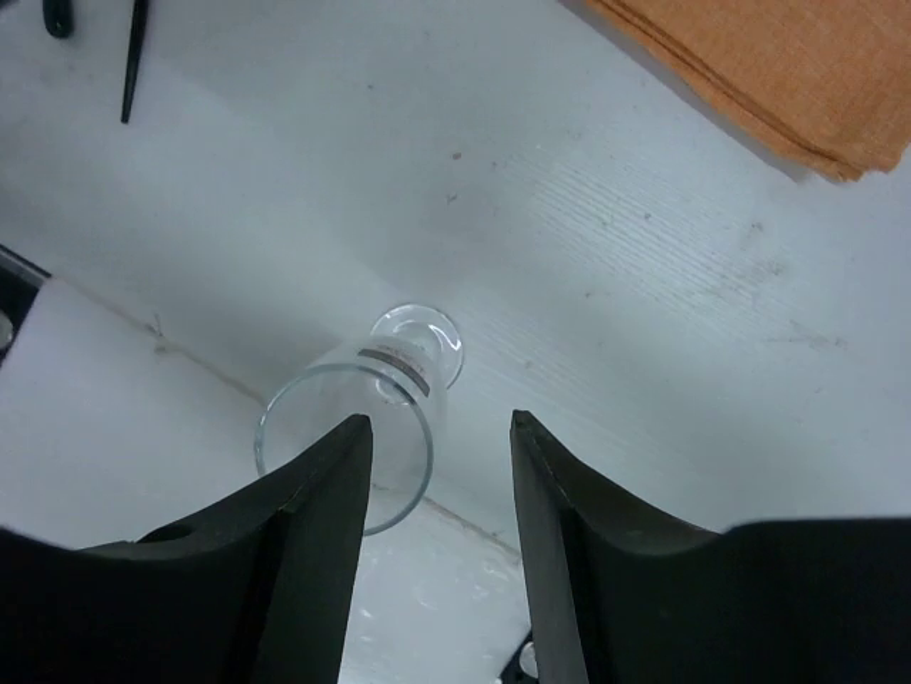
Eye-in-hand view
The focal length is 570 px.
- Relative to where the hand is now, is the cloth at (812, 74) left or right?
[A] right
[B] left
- A
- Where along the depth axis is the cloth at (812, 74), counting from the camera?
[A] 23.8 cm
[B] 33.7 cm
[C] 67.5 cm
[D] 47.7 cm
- B
